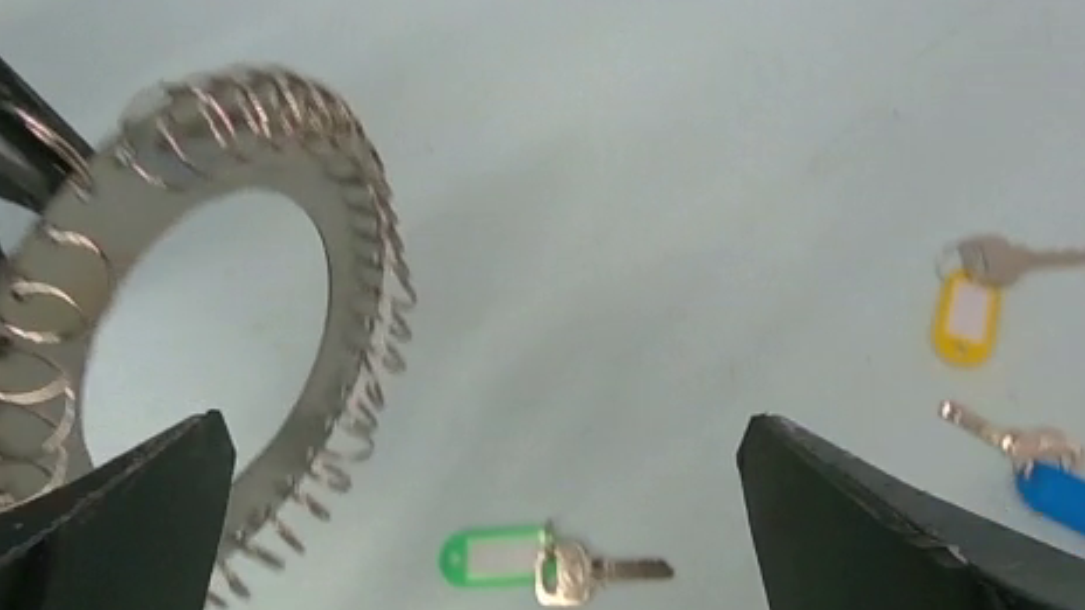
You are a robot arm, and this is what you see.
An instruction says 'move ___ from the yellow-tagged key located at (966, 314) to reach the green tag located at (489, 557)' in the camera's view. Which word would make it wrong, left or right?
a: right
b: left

a: right

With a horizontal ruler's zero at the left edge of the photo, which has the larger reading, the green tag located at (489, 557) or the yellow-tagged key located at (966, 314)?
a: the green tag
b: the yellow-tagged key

b: the yellow-tagged key

